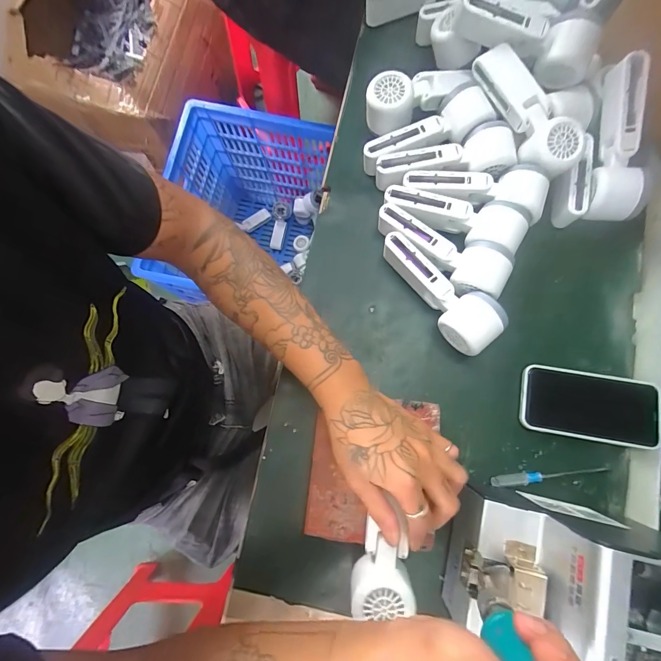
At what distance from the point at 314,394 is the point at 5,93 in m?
0.302

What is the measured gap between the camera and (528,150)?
40.7 centimetres

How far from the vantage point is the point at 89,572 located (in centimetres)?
97.8

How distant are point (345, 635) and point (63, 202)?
1.192 feet

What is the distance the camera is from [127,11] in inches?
44.10

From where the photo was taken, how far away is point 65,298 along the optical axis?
0.851ft

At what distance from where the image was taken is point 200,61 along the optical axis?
1.114m

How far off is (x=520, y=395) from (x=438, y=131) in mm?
331

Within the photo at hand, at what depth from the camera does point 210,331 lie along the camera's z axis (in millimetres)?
567

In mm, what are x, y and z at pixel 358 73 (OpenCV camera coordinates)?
(44, -399, 540)

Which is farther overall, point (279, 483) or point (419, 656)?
point (279, 483)

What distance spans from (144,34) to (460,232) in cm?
130.4

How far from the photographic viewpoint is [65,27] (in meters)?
1.188

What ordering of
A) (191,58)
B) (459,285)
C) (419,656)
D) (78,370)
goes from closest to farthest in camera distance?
(419,656) → (78,370) → (459,285) → (191,58)

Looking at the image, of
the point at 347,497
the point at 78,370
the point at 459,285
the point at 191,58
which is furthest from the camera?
the point at 191,58

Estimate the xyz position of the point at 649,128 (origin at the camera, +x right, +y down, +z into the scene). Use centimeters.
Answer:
(38.1, -24.1, 40.7)

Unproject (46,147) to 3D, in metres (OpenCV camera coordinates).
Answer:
(-0.190, -0.123, 0.237)

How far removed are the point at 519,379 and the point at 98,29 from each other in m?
1.565

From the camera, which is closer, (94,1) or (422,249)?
(422,249)

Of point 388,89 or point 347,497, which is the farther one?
point 388,89

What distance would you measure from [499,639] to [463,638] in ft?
0.109

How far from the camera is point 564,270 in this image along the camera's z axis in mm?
426

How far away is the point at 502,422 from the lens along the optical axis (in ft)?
1.286
